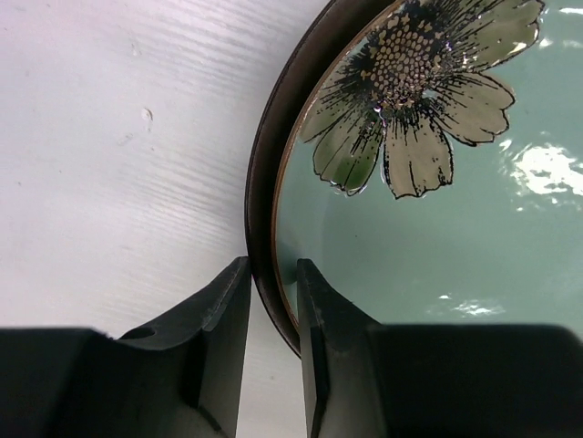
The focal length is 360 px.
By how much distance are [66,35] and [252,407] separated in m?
0.215

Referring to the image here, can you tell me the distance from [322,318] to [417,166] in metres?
0.097

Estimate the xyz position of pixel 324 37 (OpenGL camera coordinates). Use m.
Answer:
(0.013, 0.067, -0.127)

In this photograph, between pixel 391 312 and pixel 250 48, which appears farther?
pixel 391 312

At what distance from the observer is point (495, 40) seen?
0.134m

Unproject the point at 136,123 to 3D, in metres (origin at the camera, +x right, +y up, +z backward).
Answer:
(-0.067, 0.045, -0.157)

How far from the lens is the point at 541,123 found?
0.149m

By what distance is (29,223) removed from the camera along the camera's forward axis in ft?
0.569

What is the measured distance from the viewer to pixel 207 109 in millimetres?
155

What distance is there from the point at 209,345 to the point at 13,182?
6.02 inches

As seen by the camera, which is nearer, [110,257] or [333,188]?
[333,188]

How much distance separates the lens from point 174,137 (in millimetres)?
159

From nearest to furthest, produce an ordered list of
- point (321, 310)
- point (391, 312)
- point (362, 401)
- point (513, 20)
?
1. point (362, 401)
2. point (321, 310)
3. point (513, 20)
4. point (391, 312)

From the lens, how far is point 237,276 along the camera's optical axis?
0.393 feet

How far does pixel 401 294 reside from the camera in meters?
0.176

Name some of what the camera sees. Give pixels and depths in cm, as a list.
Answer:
- plate (410, 228): 16.5 cm

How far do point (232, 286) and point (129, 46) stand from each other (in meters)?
0.111

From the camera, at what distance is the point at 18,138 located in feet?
0.520
